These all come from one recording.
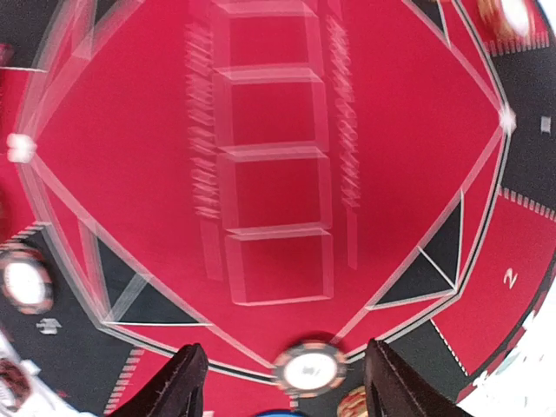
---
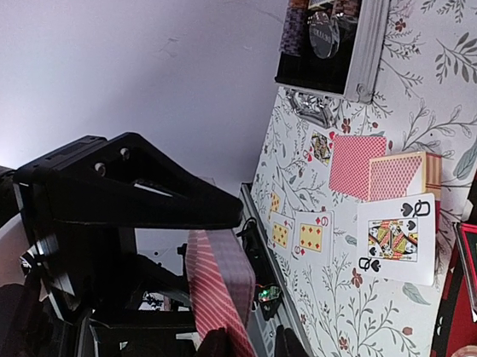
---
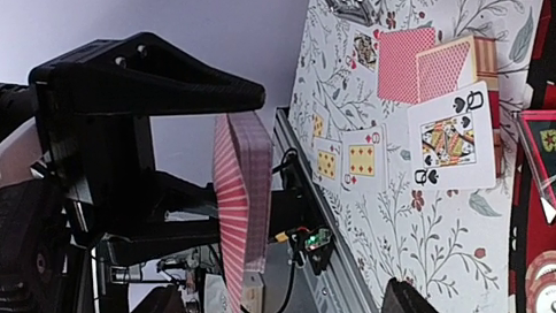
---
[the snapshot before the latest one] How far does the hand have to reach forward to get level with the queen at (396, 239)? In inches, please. 4.0 inches or so.
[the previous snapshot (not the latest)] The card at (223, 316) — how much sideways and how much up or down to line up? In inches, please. The move is 0.4 inches left and 0.3 inches up.
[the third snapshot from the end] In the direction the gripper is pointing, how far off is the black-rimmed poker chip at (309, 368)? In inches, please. 1.3 inches forward.
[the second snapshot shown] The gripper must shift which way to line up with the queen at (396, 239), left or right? Going by the photo, right.
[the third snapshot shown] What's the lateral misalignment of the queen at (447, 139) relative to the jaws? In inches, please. I'd say 4.4 inches right.
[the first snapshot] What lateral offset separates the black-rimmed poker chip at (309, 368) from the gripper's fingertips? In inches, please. 0.6 inches right, approximately.
